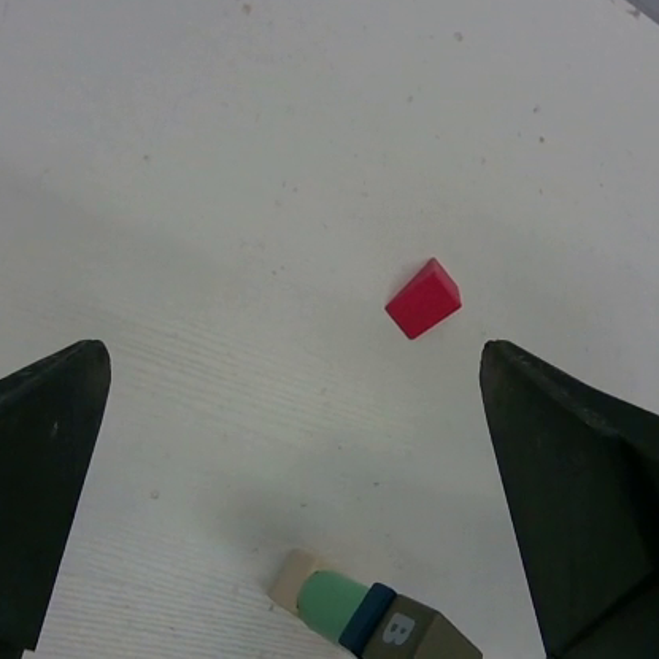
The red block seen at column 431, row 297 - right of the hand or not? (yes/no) yes
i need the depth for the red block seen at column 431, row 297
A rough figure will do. 403 millimetres
